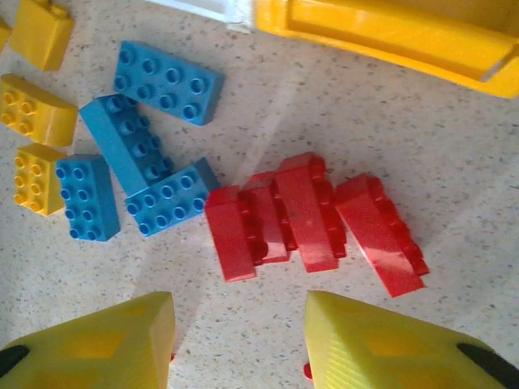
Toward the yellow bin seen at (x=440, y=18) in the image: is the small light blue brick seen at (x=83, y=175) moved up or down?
up

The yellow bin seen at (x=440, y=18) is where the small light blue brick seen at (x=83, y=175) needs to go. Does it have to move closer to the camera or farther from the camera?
closer

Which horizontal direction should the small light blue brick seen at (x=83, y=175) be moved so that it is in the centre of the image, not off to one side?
right

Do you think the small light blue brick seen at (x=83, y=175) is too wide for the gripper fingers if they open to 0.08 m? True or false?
False

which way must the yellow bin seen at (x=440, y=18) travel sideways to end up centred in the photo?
left

